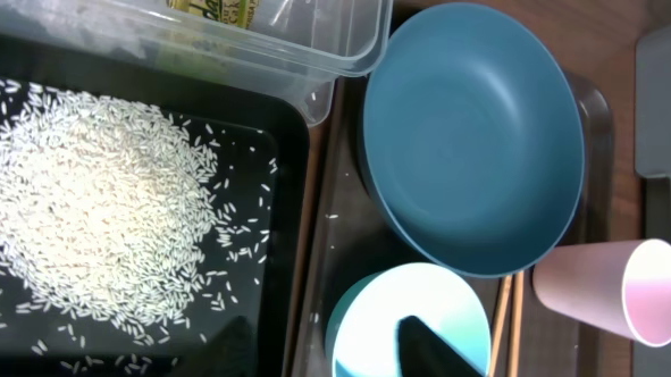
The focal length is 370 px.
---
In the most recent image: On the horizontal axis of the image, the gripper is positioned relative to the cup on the left.
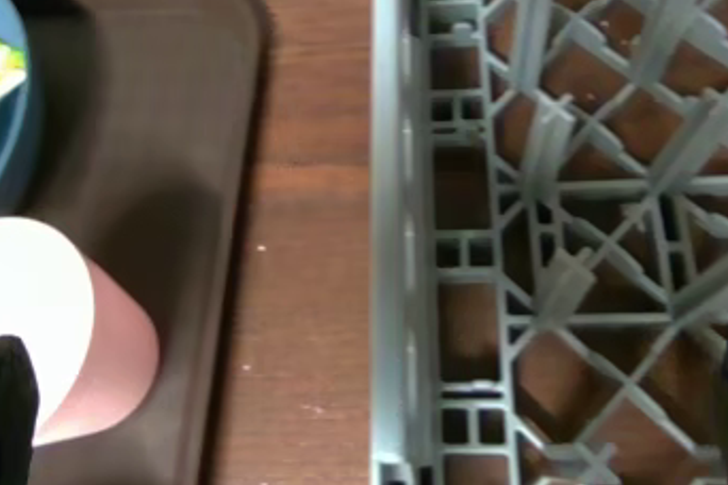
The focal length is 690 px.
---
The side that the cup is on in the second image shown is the left.
